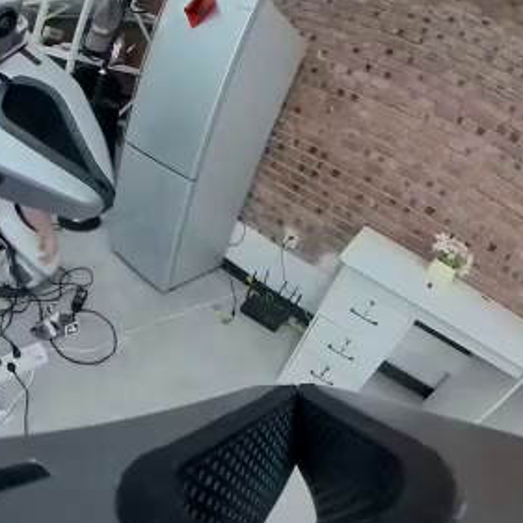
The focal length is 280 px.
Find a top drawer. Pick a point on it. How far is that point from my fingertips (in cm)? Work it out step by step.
Where the fingertips would meet: at (284, 381), depth: about 10.7 cm
Top drawer: at (354, 306), depth: about 106.4 cm
Forward = object depth - fingertip depth = 106.4 - 10.7 = 95.7 cm
Right of the fingertips: about 21.0 cm
Down from the fingertips: about 16.9 cm
Total distance = sqrt(forward^2 + right^2 + down^2) = sqrt(95.7^2 + 21.0^2 + 16.9^2) = 99.4 cm
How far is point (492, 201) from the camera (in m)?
1.281
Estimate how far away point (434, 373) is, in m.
1.539
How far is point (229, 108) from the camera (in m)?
1.158
